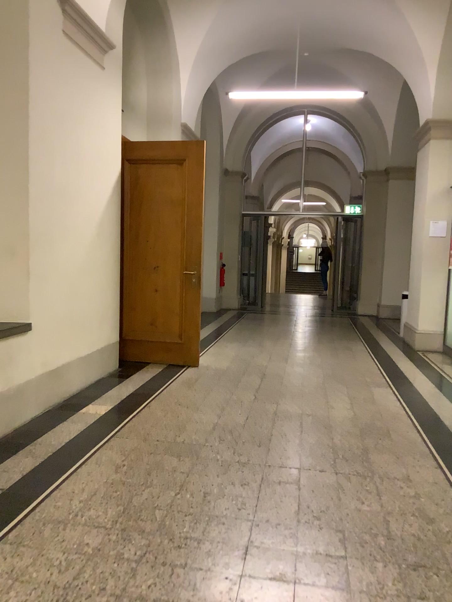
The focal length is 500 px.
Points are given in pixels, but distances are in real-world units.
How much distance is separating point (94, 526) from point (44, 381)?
1.71 metres

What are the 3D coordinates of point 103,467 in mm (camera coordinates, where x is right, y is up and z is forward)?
(-663, -949, 2729)

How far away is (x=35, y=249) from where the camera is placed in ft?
11.4

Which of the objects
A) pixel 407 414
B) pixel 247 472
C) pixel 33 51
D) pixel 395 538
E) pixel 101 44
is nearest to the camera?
pixel 395 538

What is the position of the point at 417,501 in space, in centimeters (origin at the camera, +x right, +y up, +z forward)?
(96, -103, 250)

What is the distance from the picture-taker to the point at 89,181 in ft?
14.1

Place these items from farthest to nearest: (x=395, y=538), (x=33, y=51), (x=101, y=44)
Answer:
(x=101, y=44)
(x=33, y=51)
(x=395, y=538)

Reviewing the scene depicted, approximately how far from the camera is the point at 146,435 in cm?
325

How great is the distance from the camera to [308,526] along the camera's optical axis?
2.22 metres

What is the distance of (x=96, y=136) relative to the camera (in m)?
4.43

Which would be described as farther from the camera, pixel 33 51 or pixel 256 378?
pixel 256 378

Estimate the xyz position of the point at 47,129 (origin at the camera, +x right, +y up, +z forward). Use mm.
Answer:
(-1265, 1174, 3551)

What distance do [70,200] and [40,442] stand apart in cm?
188

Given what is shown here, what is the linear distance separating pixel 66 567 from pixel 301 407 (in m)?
2.38

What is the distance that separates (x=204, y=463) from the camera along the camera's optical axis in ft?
9.33

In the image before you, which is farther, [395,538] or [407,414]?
[407,414]

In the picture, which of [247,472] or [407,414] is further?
[407,414]

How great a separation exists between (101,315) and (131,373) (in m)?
0.63

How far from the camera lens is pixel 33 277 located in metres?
3.48

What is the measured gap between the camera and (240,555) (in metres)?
2.00

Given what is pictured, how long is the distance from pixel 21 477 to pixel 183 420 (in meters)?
1.22

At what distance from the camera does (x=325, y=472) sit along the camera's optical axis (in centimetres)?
278

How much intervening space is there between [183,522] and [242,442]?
3.29ft
